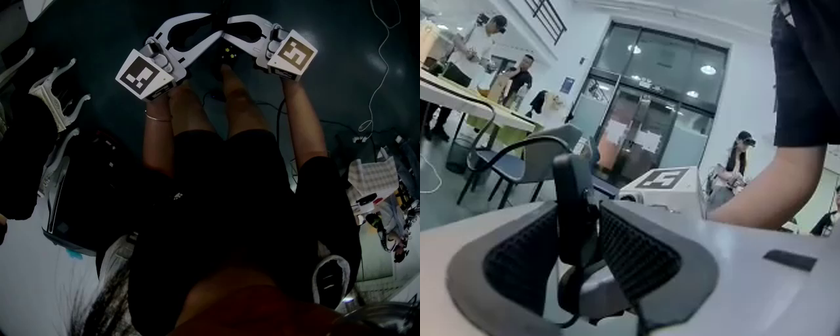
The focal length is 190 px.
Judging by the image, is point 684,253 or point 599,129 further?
point 599,129

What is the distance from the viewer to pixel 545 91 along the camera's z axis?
421.8 cm

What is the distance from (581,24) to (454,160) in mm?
5165

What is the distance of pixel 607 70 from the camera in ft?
15.543

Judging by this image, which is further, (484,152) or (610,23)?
(610,23)

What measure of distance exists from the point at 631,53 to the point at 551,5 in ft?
8.407

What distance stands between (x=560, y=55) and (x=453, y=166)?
4516 mm

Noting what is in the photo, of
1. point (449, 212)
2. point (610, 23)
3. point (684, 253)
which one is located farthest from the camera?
point (610, 23)

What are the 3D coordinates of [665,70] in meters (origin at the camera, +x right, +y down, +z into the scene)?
(1.033, -2.476, 4.661)

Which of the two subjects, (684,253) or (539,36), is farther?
(539,36)

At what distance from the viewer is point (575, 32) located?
14.420 feet

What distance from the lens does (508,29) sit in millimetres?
2838

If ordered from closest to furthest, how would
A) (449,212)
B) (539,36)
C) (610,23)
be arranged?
1. (449,212)
2. (539,36)
3. (610,23)

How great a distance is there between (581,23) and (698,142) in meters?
4.621

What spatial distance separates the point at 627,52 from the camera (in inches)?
185.29

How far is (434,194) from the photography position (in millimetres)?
900

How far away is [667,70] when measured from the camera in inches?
183.46

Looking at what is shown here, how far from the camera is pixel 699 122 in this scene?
183.03 inches

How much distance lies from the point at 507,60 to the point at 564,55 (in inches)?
85.59

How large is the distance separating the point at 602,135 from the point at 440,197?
407.4 cm

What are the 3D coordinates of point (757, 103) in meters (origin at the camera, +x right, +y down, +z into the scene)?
(3.060, -1.314, 4.193)

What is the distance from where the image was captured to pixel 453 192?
1070mm

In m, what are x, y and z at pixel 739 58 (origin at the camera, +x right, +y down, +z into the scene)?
(2.880, -2.478, 4.180)
